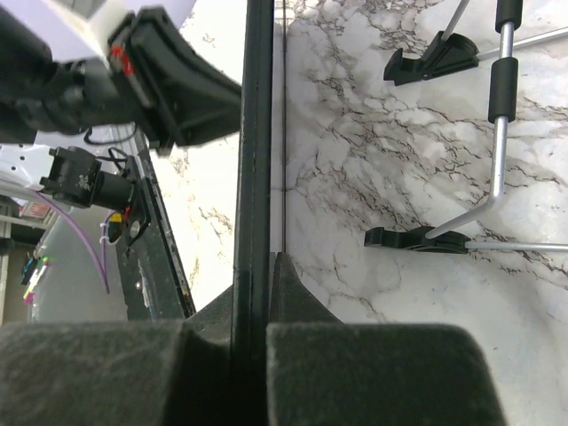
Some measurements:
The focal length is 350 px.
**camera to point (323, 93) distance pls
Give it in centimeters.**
I'd estimate 38.4 cm.

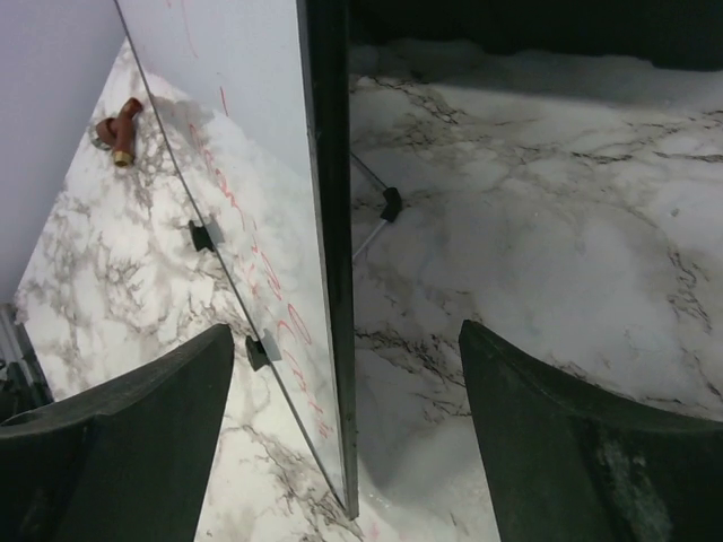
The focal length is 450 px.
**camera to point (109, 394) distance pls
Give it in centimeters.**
I'd estimate 9.5 cm.

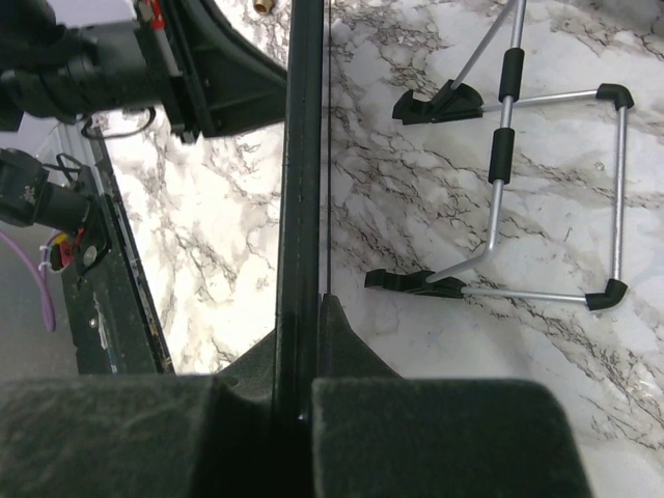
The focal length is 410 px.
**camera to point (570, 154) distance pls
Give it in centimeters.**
I'd estimate 28.9 cm.

